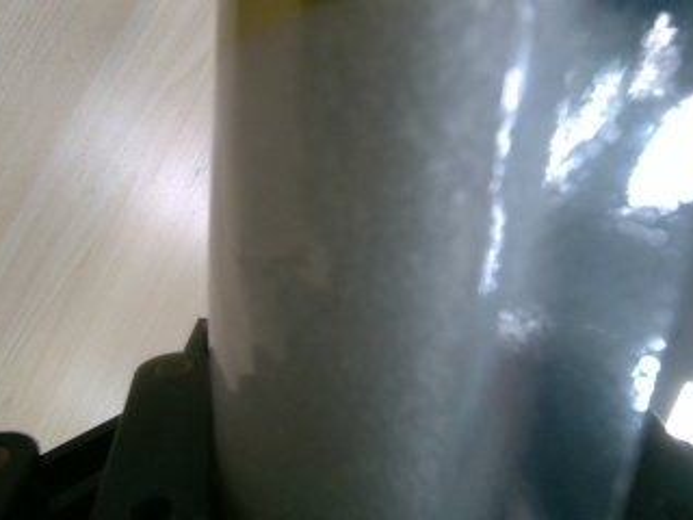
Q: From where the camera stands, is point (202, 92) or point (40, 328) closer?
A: Point (40, 328) is closer to the camera.
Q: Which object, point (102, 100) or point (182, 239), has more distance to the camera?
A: Point (182, 239) is further.
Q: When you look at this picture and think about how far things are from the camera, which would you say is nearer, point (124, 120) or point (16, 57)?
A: Point (16, 57), it seems.
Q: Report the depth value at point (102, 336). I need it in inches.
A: Roughly 13 inches.
